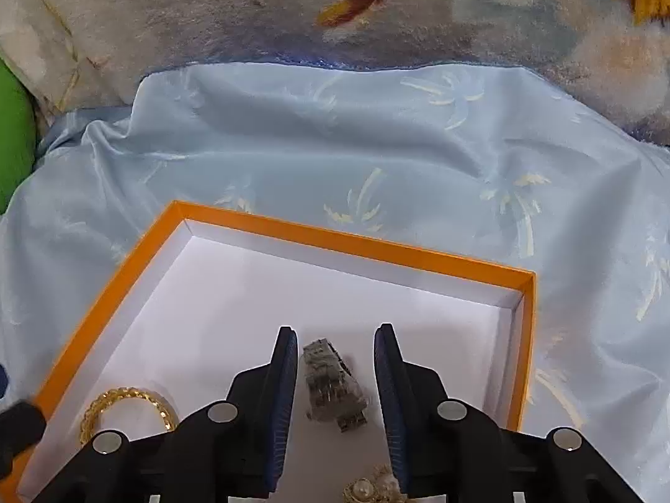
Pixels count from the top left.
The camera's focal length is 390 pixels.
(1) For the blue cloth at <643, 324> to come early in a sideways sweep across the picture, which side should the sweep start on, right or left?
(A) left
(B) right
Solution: (B) right
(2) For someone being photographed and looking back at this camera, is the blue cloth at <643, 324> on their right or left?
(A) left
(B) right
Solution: (A) left
